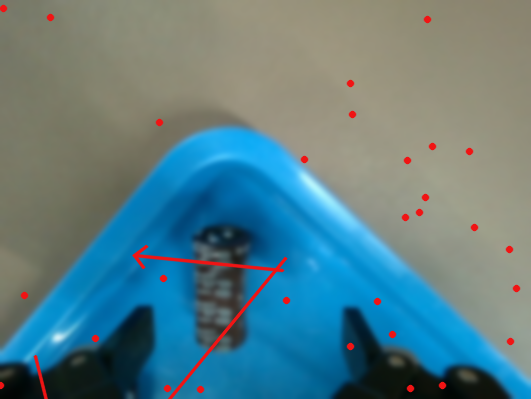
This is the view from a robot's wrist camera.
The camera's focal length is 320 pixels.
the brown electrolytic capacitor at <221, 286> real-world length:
2.6 in
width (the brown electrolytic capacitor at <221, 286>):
0.9 in
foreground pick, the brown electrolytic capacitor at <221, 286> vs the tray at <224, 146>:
The tray
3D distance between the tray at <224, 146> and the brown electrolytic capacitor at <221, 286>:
2.7 in
